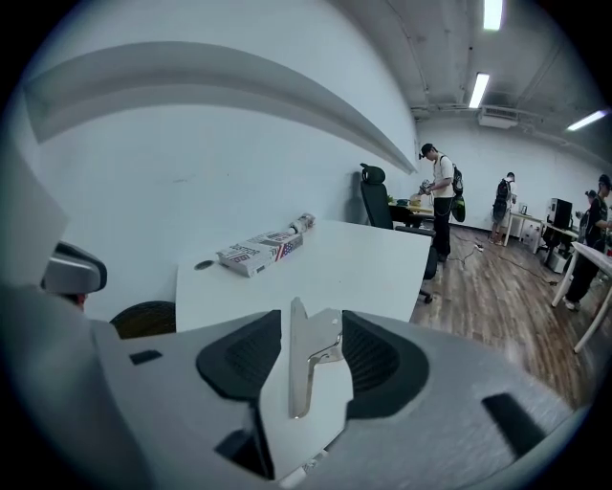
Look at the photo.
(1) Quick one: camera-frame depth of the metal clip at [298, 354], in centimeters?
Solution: 16.0 cm
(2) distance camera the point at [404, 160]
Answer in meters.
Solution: 2.164 m
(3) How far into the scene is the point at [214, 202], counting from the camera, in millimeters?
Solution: 483 mm
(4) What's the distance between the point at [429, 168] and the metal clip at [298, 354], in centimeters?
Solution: 494.0 cm
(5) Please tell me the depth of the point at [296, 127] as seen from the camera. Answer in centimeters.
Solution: 65.9 cm
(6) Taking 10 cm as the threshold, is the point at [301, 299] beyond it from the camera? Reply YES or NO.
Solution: YES
